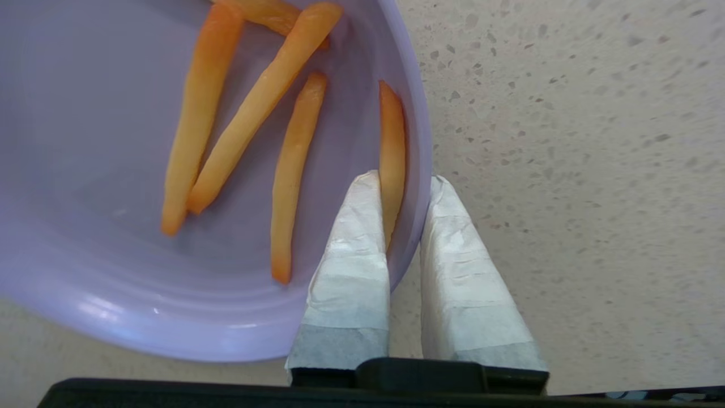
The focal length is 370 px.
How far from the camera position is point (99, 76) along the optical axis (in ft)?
0.471

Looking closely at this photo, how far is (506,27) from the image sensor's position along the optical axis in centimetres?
12.0

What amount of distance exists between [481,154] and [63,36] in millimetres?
167

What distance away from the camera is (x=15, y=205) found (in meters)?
0.166

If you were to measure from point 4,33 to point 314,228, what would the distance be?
14.1 cm

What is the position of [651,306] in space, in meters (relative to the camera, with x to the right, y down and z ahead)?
(0.153, 0.054, 0.194)

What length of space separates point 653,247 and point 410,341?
13.2 centimetres

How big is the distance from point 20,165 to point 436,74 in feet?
0.605

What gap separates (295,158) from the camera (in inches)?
5.95

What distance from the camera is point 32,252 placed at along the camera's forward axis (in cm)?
17.3

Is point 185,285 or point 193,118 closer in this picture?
point 193,118

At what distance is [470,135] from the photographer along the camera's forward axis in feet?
0.464

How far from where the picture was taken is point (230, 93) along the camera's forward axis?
0.145 m

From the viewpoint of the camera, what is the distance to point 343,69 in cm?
13.9

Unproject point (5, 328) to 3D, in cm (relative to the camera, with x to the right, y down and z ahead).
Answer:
(-20.6, 7.0, 20.6)

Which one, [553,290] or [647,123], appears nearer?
[647,123]

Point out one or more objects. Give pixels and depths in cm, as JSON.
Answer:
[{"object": "speckled counter", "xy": [566, 142], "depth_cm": 14.2}]
